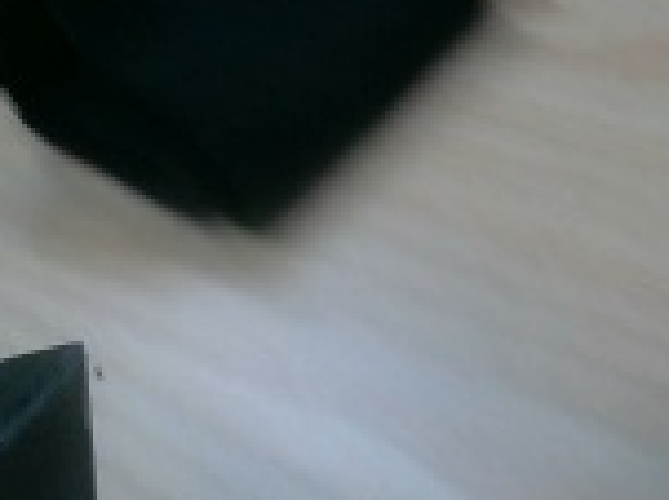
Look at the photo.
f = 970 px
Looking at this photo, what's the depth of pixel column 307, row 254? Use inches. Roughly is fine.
About 7 in
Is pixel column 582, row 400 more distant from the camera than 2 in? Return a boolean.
True
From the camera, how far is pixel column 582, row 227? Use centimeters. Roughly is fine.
About 18 cm
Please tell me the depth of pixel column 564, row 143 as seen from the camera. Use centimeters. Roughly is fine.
About 19 cm
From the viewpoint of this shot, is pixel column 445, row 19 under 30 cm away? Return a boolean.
True
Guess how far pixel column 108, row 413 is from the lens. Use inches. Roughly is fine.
About 6 in
